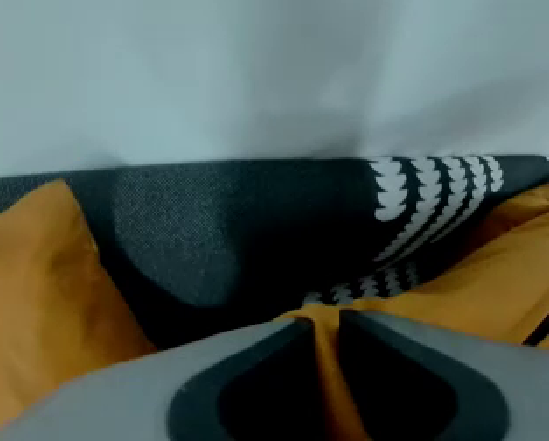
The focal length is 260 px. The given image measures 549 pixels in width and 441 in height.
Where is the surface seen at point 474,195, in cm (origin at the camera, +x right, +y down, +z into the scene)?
(29.7, -3.2, 32.4)

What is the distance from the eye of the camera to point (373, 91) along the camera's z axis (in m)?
0.158

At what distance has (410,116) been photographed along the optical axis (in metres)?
0.192

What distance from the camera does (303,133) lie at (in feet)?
0.611

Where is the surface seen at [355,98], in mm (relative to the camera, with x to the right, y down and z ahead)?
(54, -83, 162)

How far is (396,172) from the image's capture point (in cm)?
25.6

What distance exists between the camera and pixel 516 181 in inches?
14.96

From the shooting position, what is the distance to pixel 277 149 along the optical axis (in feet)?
0.652

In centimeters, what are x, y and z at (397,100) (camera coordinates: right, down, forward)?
(9.2, -9.0, 17.1)

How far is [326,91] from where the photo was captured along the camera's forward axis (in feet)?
0.496

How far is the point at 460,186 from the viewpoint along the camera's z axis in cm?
30.4

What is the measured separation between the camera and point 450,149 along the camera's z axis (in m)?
0.269
